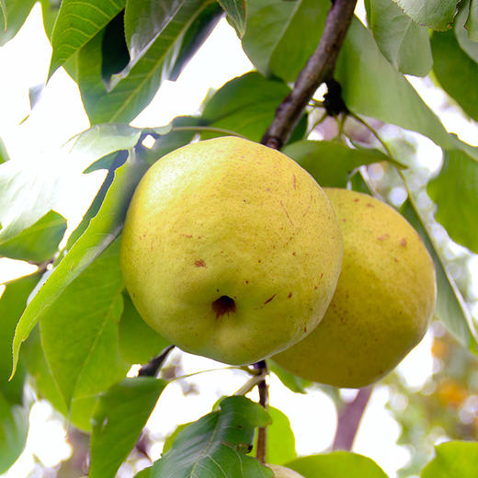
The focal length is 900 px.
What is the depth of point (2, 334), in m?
0.467
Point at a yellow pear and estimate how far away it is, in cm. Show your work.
Pixel: (231, 249)
Endpoints: (168, 153), (293, 343)
Size in the image = √((293 − 168)² + (343 − 153)²) = 227 px
Physical size ≈ 7.9 cm
Distance from the camera = focal length × physical size / size in the image = 900 × 7.9 / 227 = 31.3 cm
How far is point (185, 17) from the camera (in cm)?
41.1
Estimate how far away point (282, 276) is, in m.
0.307
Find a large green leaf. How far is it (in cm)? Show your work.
Pixel: (84, 246)
Endpoints: (14, 371), (142, 162)
Size in the image = √((142 − 14)² + (371 − 162)²) = 245 px
Physical size ≈ 8.7 cm
Distance from the camera = focal length × physical size / size in the image = 900 × 8.7 / 245 = 32.0 cm
